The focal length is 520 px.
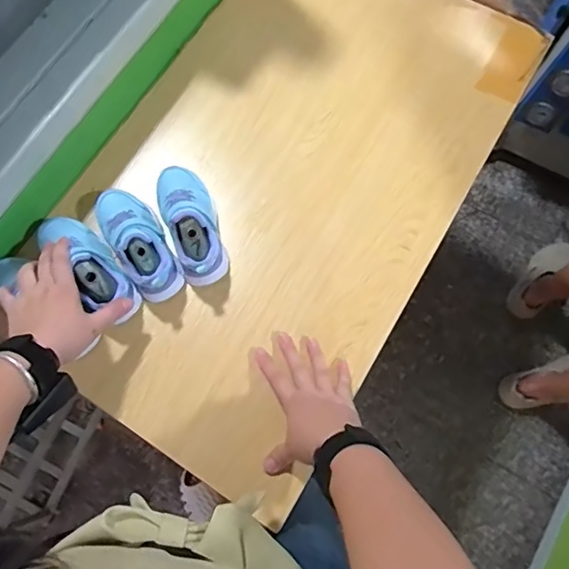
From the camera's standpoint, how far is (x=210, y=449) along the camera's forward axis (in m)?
0.634

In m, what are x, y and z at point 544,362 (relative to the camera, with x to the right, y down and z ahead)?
(0.692, 0.205, 1.487)

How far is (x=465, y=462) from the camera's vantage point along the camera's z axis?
139.6 centimetres

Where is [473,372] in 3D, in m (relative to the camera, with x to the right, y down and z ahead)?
(0.487, 0.226, 1.429)

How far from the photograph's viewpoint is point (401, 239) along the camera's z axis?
71.4cm

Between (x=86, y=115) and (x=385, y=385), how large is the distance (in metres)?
1.029

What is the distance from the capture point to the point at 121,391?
0.644 meters

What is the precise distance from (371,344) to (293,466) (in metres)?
0.175

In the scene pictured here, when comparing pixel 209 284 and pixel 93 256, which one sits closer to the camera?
pixel 93 256

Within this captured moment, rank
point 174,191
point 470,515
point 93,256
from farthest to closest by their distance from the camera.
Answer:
point 470,515 → point 174,191 → point 93,256

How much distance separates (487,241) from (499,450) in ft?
1.804

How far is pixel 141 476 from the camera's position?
1.327m

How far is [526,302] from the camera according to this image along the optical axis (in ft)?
4.708

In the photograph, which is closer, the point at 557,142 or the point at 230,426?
the point at 230,426

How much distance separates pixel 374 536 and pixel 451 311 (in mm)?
1073

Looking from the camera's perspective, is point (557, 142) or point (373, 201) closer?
point (373, 201)

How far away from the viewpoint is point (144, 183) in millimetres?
711

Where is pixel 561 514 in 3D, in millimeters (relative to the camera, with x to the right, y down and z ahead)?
(645, 536, 1327)

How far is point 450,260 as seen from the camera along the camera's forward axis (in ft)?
4.839

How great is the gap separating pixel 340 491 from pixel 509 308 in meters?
1.150

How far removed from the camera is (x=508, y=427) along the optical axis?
1.424 m

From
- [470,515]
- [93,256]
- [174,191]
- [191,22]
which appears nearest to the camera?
[93,256]

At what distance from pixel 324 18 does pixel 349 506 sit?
69.3 cm
